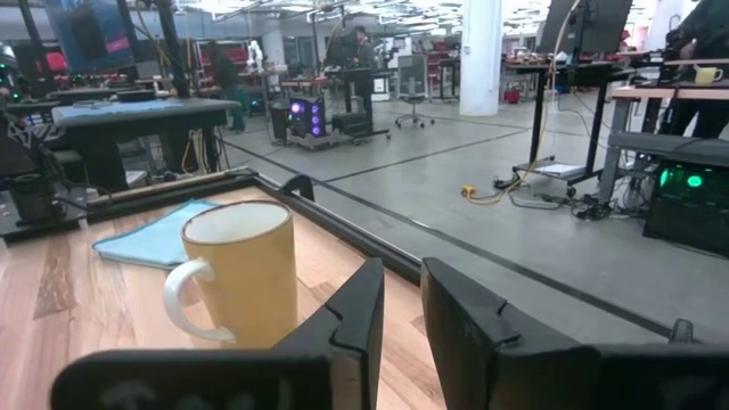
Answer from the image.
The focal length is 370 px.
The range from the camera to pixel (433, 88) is 609 cm.
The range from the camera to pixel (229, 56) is 489 cm.
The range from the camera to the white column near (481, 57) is 504 cm.
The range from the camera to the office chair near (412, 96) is 504 cm.
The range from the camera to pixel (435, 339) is 9 cm.
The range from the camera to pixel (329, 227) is 57 cm.
